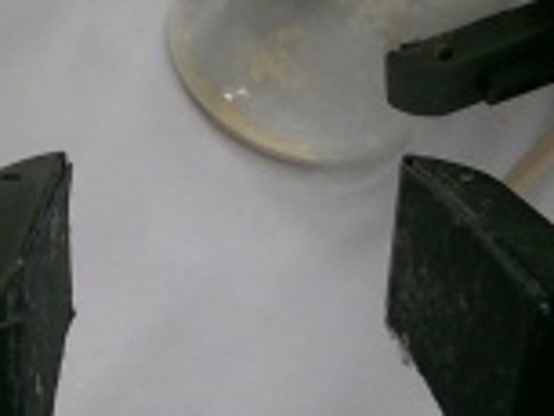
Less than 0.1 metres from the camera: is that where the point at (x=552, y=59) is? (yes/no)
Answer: No.
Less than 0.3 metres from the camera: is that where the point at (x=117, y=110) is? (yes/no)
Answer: Yes.
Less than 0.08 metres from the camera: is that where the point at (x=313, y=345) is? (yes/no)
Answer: No.
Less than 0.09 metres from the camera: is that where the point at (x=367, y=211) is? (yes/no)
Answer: No.
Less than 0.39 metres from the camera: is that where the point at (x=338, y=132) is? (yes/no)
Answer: Yes.
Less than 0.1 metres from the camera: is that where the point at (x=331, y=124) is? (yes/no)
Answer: No.
